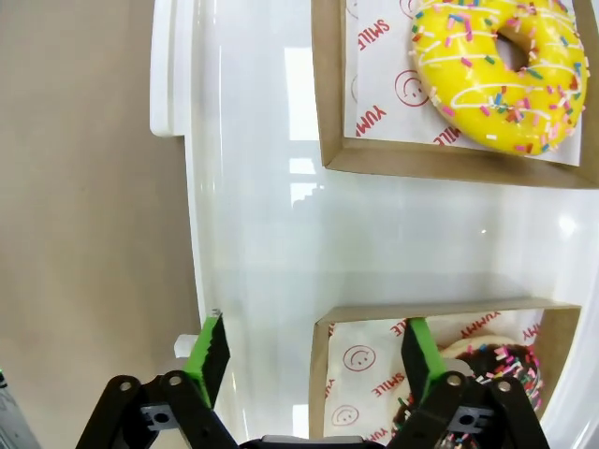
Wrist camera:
<question>Not the pixel distance, the real one: how far is the spot at [390, 81] from the spot at [291, 123]?</question>
<answer>approximately 0.052 metres</answer>
<question>Not the pixel distance, the real one: how far is the spot at [244, 341] from the spot at [263, 363]?</question>
<answer>approximately 0.018 metres</answer>
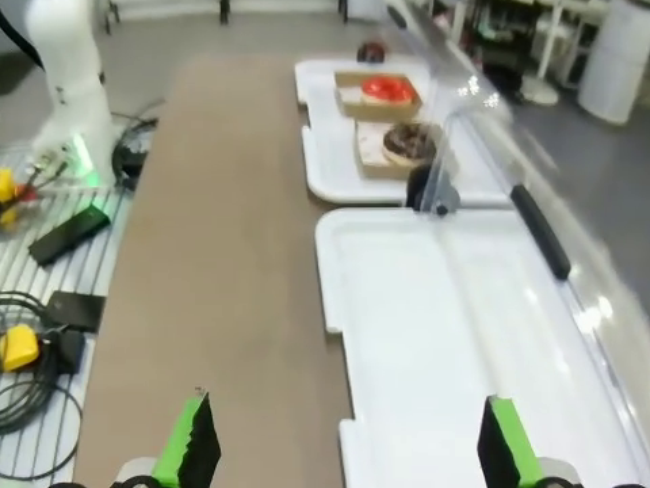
<question>Not the pixel distance, the real one: how far is the spot at [155, 270] from the spot at [20, 94]?</question>
<answer>approximately 3.144 metres</answer>
<question>Not the pixel distance, the real one: how far is the spot at [107, 388] from the spot at [91, 395]?</question>
<answer>approximately 0.018 metres</answer>
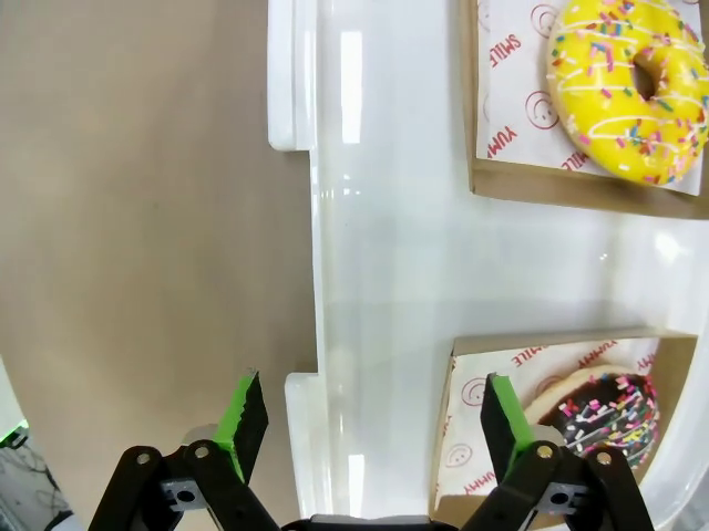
<question>Not the pixel distance, the real one: how far is the spot at [487, 363] from the spot at [578, 492]?</question>
<answer>approximately 0.115 metres</answer>
<question>Not the pixel distance, the real one: how far is the spot at [335, 146] from the spot at [657, 443]?</question>
<answer>approximately 0.246 metres</answer>
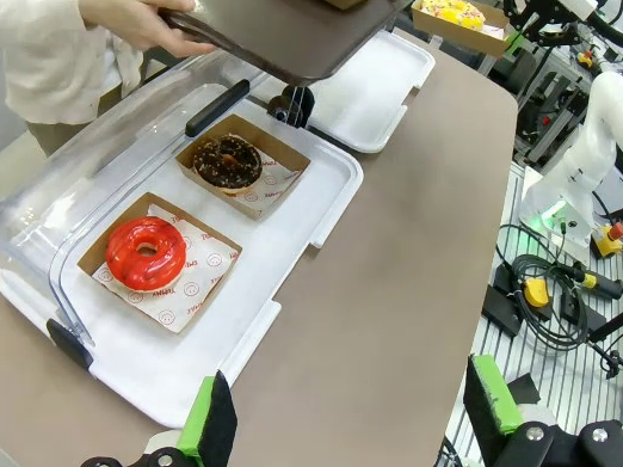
<question>Not the pixel distance, the real one: how far is the spot at [421, 75] from the spot at [529, 159]?</question>
<answer>approximately 2.050 metres</answer>
<question>Not the pixel distance, the real one: how far is the spot at [537, 305] from the spot at [259, 4]?</question>
<answer>approximately 0.736 metres</answer>
